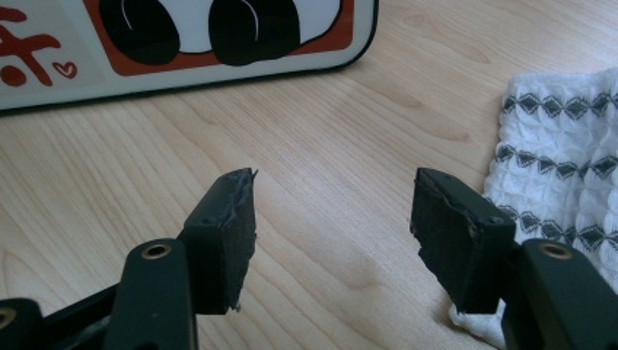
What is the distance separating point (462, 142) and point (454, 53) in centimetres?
6.8

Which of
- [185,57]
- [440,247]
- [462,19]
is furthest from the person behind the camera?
[462,19]

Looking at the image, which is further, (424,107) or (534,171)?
(424,107)

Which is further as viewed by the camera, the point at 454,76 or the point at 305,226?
the point at 454,76

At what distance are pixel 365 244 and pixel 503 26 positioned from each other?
180 millimetres

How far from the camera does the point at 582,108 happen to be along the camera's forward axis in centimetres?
16.0

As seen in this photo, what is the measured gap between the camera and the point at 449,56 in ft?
0.676

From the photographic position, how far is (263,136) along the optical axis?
18.9 cm

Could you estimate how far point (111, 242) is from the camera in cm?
16.7

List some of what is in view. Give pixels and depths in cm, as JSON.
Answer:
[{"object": "white patterned cloth", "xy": [560, 146], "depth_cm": 16.5}]

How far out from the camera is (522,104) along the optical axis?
0.172m

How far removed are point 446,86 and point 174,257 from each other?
0.189 meters

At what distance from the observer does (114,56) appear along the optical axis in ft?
0.600

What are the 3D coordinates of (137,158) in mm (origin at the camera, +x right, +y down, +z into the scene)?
(-101, -10, 188)

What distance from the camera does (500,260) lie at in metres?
0.068

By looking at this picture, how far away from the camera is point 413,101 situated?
0.634 feet

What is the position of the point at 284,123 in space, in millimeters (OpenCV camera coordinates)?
(-14, -31, 192)

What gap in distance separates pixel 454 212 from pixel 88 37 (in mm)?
204
